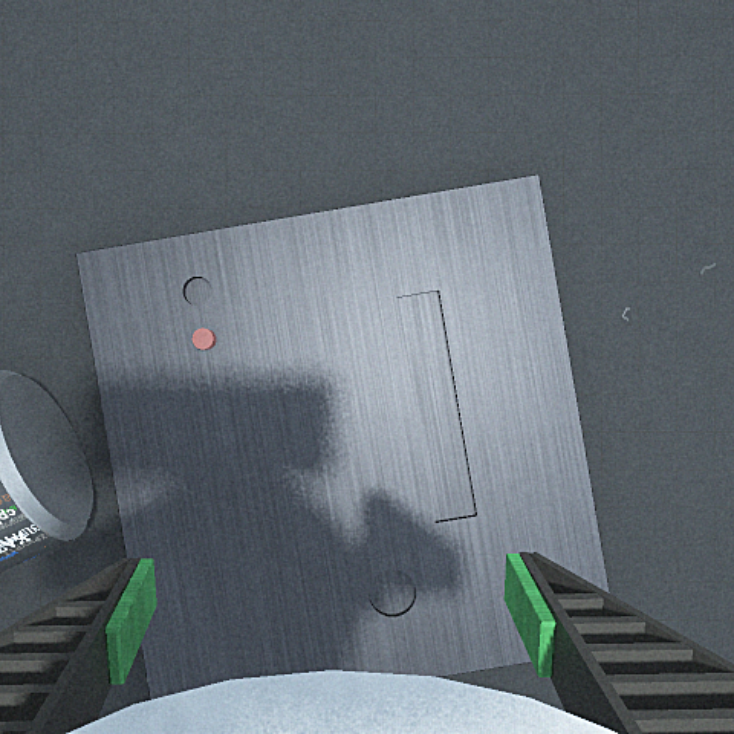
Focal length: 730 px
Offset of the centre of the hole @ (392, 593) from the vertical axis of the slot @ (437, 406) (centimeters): 8 centimetres
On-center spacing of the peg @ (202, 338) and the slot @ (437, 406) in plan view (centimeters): 10 centimetres
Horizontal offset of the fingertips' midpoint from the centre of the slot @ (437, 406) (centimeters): 5 centimetres
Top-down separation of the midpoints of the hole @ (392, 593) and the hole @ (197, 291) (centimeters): 15 centimetres
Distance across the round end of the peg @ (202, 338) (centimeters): 1 centimetre
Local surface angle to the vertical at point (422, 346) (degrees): 90 degrees
